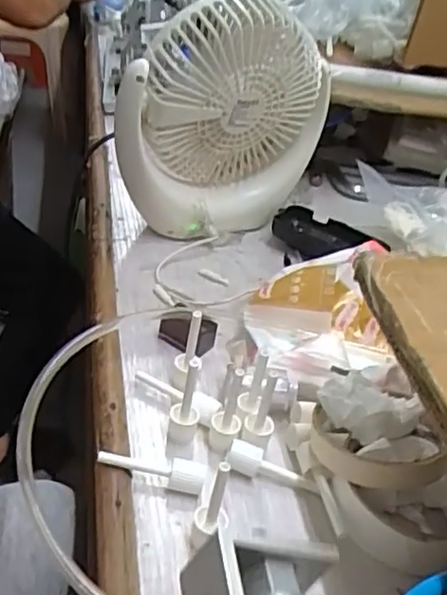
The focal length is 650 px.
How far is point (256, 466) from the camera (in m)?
0.393
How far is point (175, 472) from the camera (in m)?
0.382
